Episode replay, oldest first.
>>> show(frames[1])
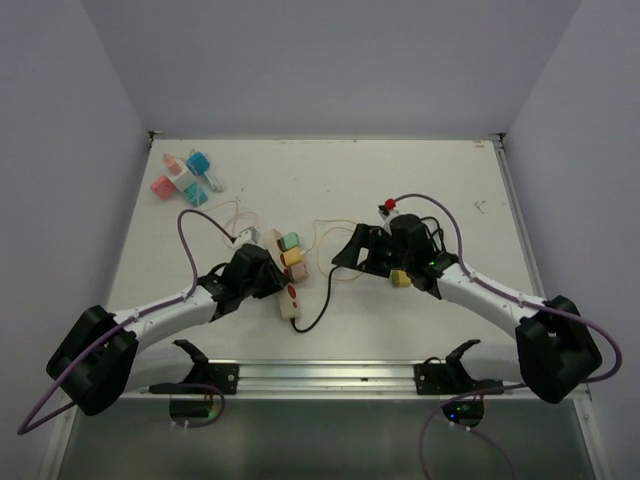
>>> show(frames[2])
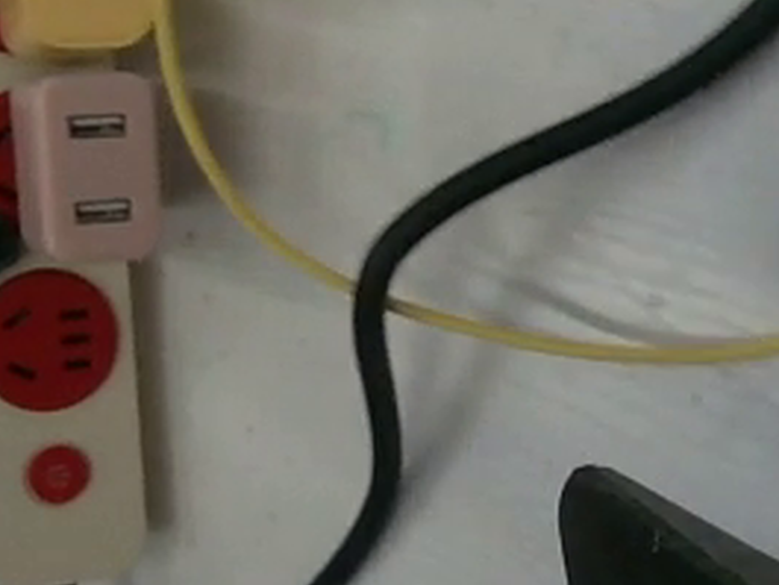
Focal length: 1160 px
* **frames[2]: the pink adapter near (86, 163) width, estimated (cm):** 3.1
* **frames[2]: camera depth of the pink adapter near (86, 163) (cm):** 24.6
